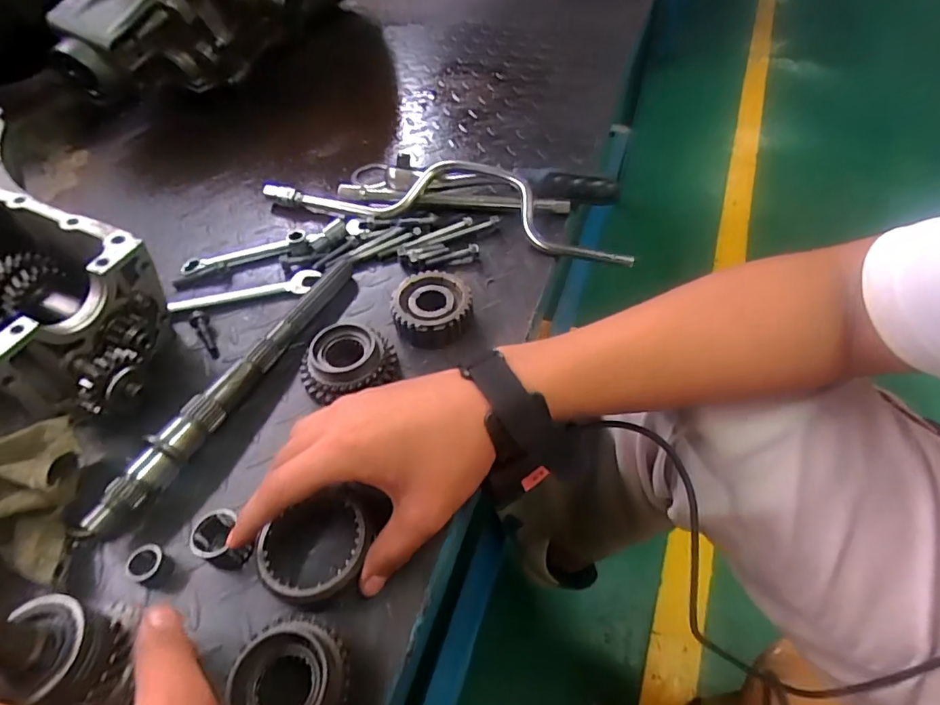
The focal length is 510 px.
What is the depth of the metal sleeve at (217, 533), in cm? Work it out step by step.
Opposite edges: (209, 513), (236, 569)
Real span parallel to the image plane ≈ 4.0 cm
Span in the image = √((236 - 209)² + (569 - 513)²) = 62 px
Depth = focal length × real span / span in the image = 510 × 4.0 / 62 = 32.9 cm
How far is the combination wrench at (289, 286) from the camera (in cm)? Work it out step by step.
Opposite edges: (171, 312), (321, 275)
Real span parallel to the image plane ≈ 14.7 cm
Span in the image = √((321 - 171)² + (312 - 275)²) = 154 px
Depth = focal length × real span / span in the image = 510 × 14.7 / 154 = 48.7 cm
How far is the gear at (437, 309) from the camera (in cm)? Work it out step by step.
Opposite edges: (390, 309), (472, 309)
Real span parallel to the image plane ≈ 7.3 cm
Span in the image = 472 - 390 = 82 px
Depth = focal length × real span / span in the image = 510 × 7.3 / 82 = 45.4 cm
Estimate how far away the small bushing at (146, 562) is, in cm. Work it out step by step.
Opposite edges: (124, 565), (173, 565)
Real span parallel to the image plane ≈ 3.1 cm
Span in the image = 173 - 124 = 49 px
Depth = focal length × real span / span in the image = 510 × 3.1 / 49 = 32.3 cm
